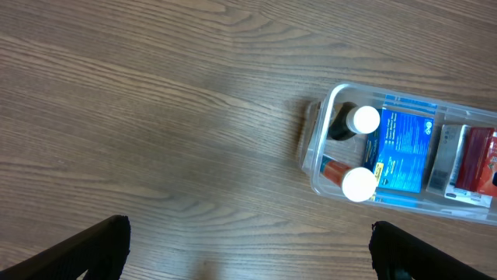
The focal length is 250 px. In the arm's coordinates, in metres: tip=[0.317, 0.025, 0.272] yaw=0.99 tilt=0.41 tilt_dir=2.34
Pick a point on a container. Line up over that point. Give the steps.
Container: at (314, 148)
Going straight down, the gripper lands at: (231, 153)
Error right in the image ≈ 0.093 m
Error up in the image ≈ 0.015 m
Image right, in the arm's axes = (cos(yaw), sin(yaw)) = (cos(0.99), sin(0.99)) = (0.549, 0.836)
Image up, in the arm's axes = (-sin(yaw), cos(yaw)) = (-0.836, 0.549)
Move = error right × image right + error up × image up = 0.093 × (0.549, 0.836) + 0.015 × (-0.836, 0.549) = (0.039, 0.086) m
New position = tip + move = (0.317, 0.025) + (0.039, 0.086) = (0.356, 0.111) m
Length of the move = √(0.039² + 0.086²) = 0.094 m
Lined up before moving (within 0.02 m)? 0.094 ≥ 0.02, so no
